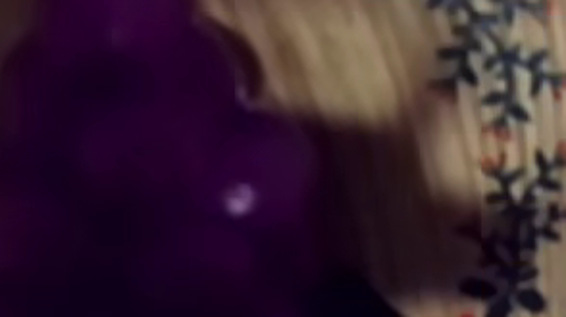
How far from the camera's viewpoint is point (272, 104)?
11.7 cm

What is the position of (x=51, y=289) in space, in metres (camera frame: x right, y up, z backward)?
(-0.027, -0.015, -0.083)

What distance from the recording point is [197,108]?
0.084m

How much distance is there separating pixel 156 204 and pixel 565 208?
0.264 ft

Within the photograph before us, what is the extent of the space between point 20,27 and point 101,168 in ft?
0.132

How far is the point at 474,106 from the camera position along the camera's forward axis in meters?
0.119

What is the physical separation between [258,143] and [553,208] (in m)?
0.067

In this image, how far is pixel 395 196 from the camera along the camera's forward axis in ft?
0.416

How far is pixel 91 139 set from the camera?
0.080 metres

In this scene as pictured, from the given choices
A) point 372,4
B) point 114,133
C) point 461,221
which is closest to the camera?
point 114,133

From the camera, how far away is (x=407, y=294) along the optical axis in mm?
137

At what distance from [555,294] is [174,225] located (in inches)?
3.48

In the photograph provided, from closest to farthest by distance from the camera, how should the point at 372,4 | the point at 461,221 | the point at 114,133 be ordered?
the point at 114,133 → the point at 372,4 → the point at 461,221

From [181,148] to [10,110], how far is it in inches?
0.85

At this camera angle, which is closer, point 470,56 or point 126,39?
point 126,39

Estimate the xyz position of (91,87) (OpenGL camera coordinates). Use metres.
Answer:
(-0.021, 0.008, -0.080)

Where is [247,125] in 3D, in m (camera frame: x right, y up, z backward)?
(-0.004, 0.004, -0.089)

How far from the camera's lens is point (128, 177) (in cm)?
8.1

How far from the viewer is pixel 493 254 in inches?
5.26

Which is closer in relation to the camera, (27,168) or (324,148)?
(27,168)

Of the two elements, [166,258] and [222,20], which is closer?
[166,258]

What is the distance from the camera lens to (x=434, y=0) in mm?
110
